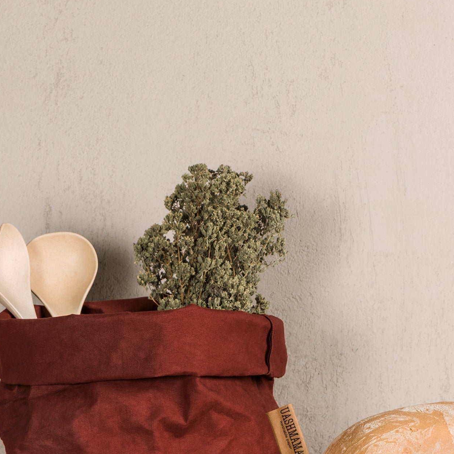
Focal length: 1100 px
Operator: Taking depth into account, what's the distance between the brown fabric tag at (288, 434) and the dried oregano sprig at (211, 244), in inches? Tell me briefly.
Robot: Roughly 7.6 in in a straight line.
Operator: Measure the straight-line distance from point (98, 139) to the spoon bowl at (61, 271). Measure in inches. Tell me briefly.
Robot: I'd say 7.2 in.
Operator: How far away from the viewer does the dried oregano sprig sit, in inches? Tell me briefly.
Robot: The dried oregano sprig sits about 40.9 in away.
Operator: Guess how far the wooden salad fork is from the lens. Measure in inches. Tell me briefly.
Robot: Roughly 41.6 in.
Operator: From the camera's point of view, which is nearer: the spoon bowl or the burgundy paper bag? Tell me briefly.
Robot: The burgundy paper bag.
Operator: depth from camera for point (242, 391)
Measure in inches. Tell me briefly.
Robot: I'd estimate 39.9 in.
